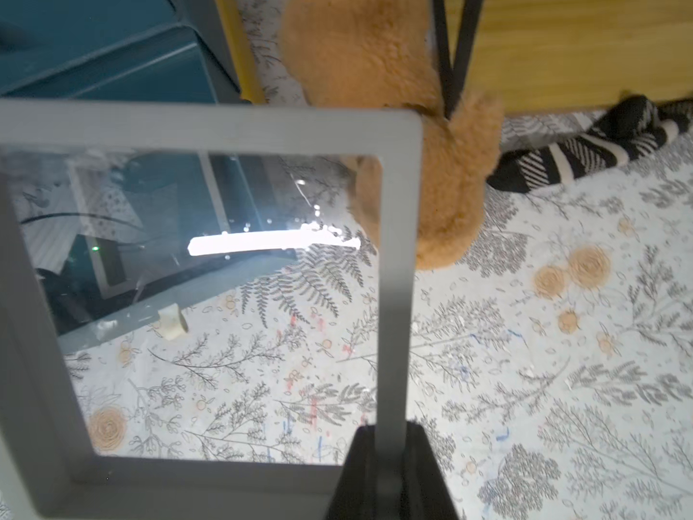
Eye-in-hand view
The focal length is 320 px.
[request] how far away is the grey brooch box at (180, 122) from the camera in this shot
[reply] About 7.4 cm.
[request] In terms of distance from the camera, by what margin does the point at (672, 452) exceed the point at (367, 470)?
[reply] About 18.2 cm.
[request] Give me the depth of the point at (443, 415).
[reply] About 29.8 cm.
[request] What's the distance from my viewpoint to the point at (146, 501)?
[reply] About 11.1 cm.
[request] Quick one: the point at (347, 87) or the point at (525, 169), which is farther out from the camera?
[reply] The point at (525, 169).
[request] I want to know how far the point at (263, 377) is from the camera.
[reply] About 33.1 cm.
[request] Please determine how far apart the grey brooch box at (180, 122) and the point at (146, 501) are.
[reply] About 10.8 cm.
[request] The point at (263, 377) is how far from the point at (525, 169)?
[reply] About 31.4 cm.
